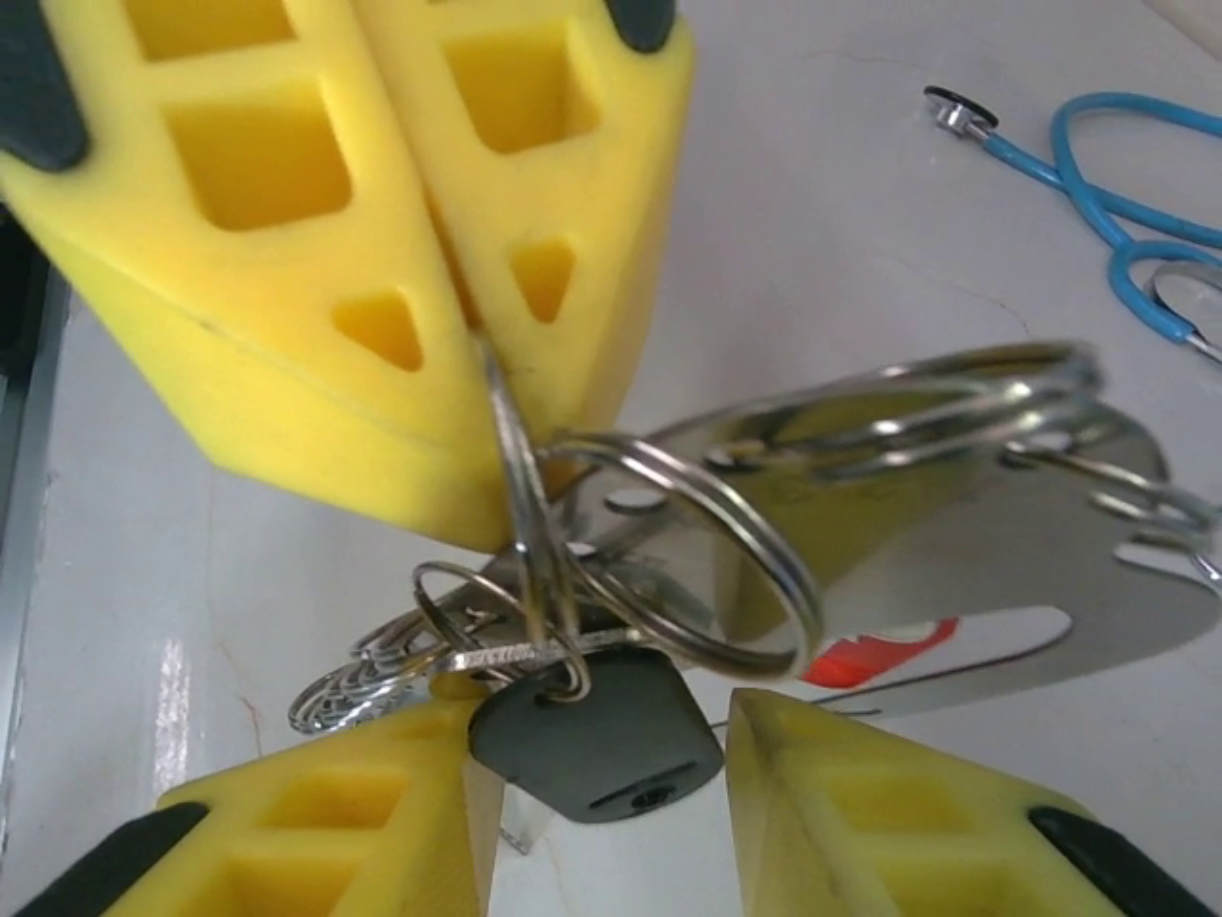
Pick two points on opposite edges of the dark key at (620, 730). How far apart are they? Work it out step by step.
Physical span ≈ 2.4 cm
Endpoints: (505, 778), (693, 700)
Apparent span = √((693 − 505)² + (778 − 700)²) = 204 px
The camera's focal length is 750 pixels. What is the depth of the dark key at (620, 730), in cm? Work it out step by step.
Depth = focal length × physical span / apparent span = 750 × 2.4 / 204 = 8.8 cm
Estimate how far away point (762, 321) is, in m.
0.335
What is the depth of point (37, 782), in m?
0.211
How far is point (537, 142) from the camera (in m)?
0.062
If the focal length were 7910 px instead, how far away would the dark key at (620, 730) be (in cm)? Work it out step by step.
Depth = focal length × physical span / apparent span = 7910 × 2.4 / 204 = 93.1 cm
